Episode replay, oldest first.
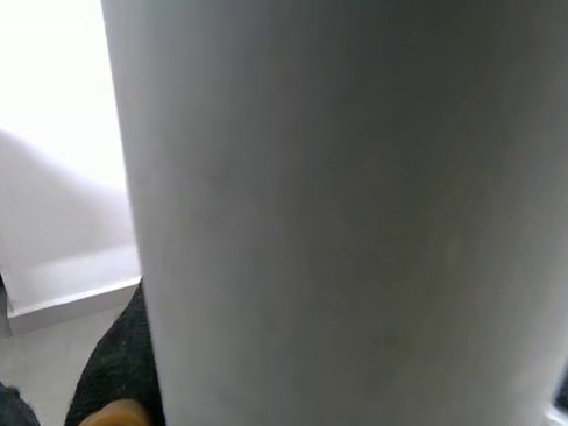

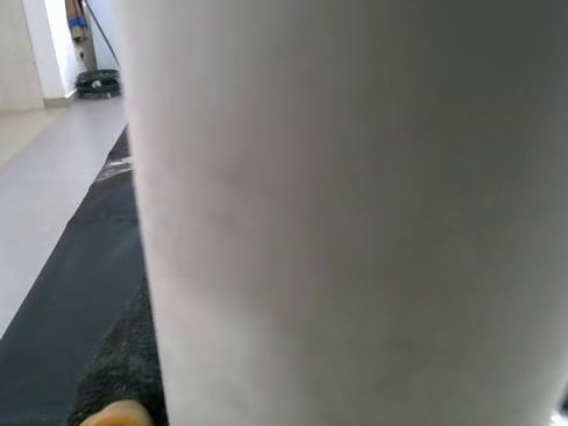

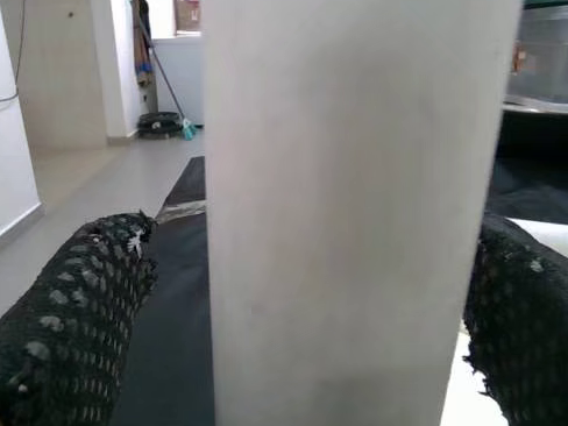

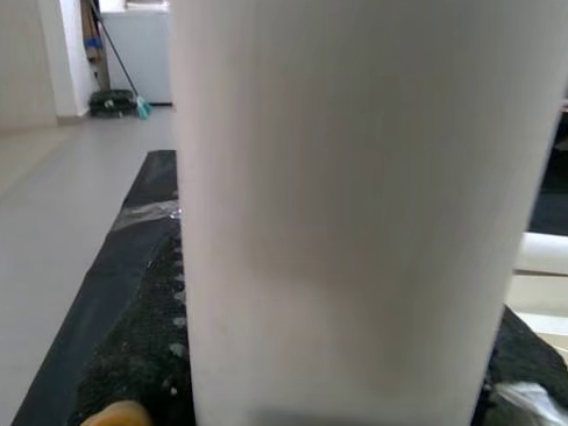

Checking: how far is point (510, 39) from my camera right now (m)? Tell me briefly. It's 0.047 meters away.
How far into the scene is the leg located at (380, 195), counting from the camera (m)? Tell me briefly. Around 0.052 meters.
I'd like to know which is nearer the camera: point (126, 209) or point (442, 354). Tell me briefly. Point (442, 354) is the nearer one.
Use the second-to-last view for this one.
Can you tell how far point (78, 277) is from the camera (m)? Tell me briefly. It's about 0.071 meters away.
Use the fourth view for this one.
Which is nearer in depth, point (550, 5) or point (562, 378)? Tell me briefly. Point (550, 5) is nearer.
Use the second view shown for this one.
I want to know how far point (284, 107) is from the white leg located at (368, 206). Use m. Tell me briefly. About 0.013 meters.
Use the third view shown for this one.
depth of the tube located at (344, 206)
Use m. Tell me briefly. Approximately 0.059 meters.
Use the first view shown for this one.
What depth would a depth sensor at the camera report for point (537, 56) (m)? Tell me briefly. Somewhere near 0.044 meters.
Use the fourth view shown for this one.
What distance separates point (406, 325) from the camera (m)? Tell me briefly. Its depth is about 0.060 meters.
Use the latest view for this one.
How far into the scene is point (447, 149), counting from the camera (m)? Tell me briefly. 0.050 meters from the camera.
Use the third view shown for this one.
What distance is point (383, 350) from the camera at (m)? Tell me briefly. It's roughly 0.067 meters from the lens.
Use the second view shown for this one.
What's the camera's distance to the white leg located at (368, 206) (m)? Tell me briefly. That's 0.047 meters.
